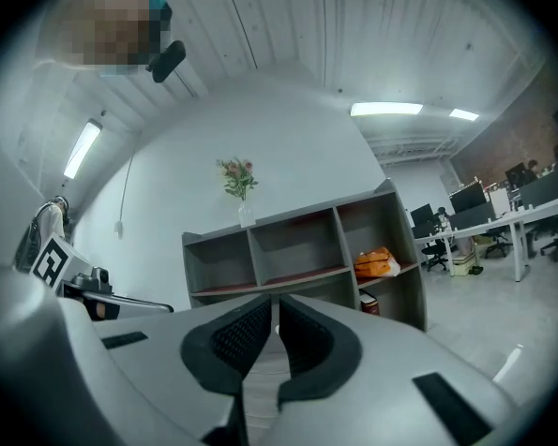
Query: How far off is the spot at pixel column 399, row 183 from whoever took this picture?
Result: Depth: 299.4 centimeters.
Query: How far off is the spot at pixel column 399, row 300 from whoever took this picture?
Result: Depth: 46.2 centimeters.
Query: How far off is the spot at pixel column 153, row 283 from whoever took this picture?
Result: Depth: 69.6 centimeters.
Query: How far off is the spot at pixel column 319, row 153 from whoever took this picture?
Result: Depth: 66.5 centimeters.
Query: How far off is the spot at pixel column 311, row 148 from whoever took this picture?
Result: Depth: 67.9 centimeters.
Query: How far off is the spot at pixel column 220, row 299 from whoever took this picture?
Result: Depth: 53.8 centimeters.
